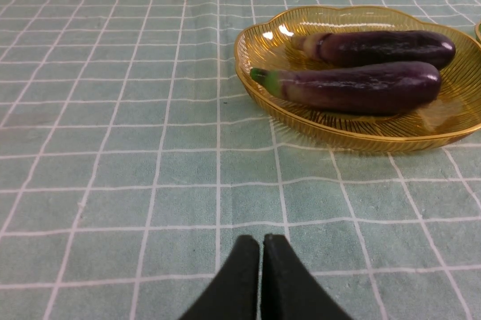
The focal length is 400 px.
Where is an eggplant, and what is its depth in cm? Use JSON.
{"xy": [345, 49], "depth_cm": 41.5}
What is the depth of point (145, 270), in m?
0.24
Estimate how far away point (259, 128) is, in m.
0.35
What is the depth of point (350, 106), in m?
0.35
